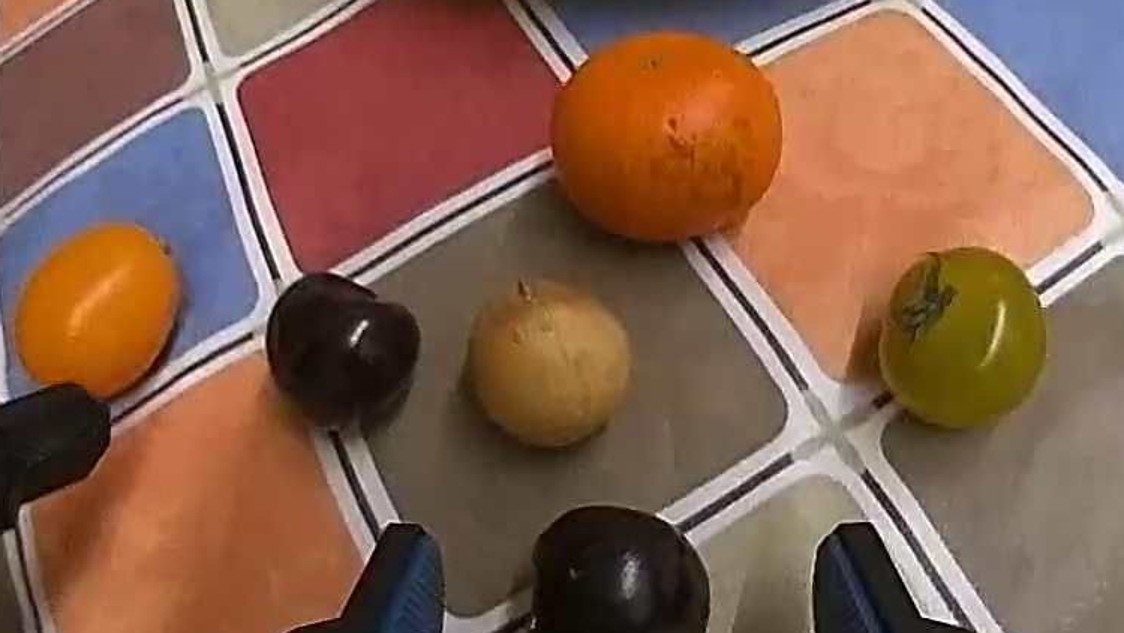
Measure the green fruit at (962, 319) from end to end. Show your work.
True span: about 2.8 cm
Endpoints: (962, 248), (962, 426)
Apparent span = 426 - 248 = 178 px
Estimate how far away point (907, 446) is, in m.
0.148
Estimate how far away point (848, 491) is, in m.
0.145
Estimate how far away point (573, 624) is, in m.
0.120
